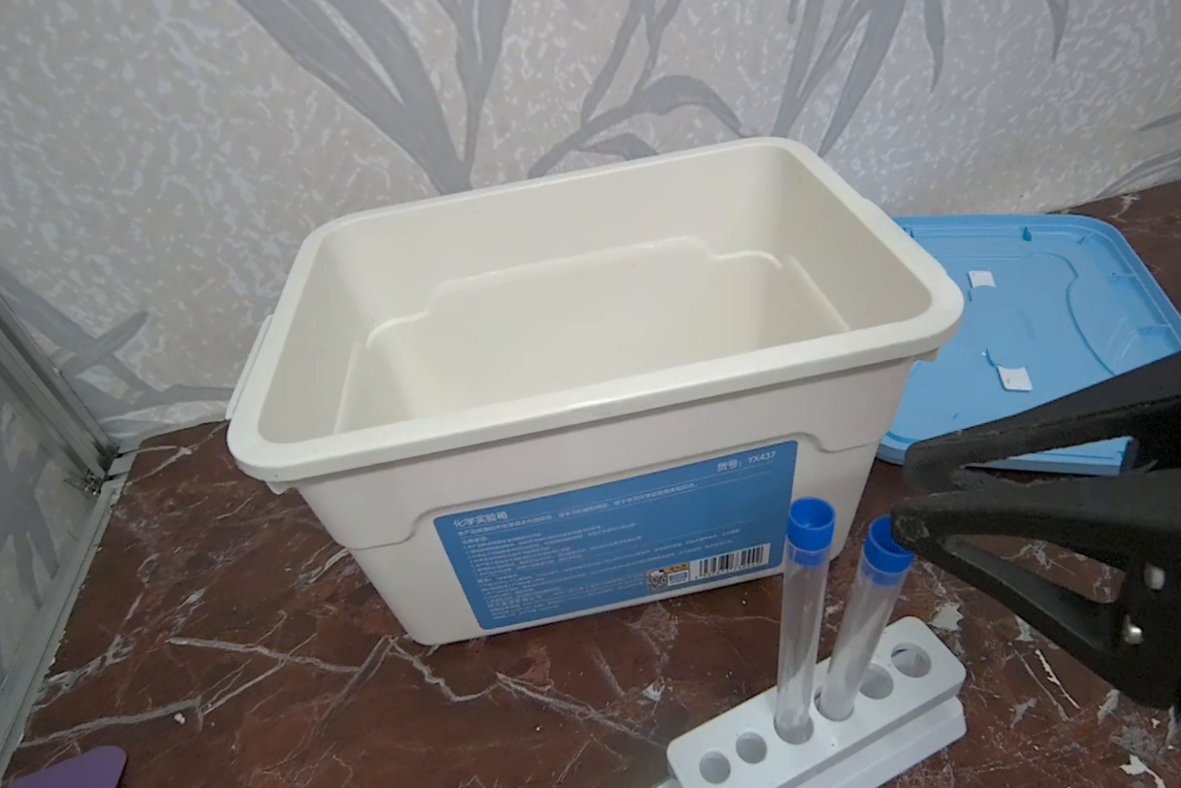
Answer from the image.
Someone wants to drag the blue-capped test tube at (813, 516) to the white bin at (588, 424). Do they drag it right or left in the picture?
left
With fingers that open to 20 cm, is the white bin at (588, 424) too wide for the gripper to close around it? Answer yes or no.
Yes
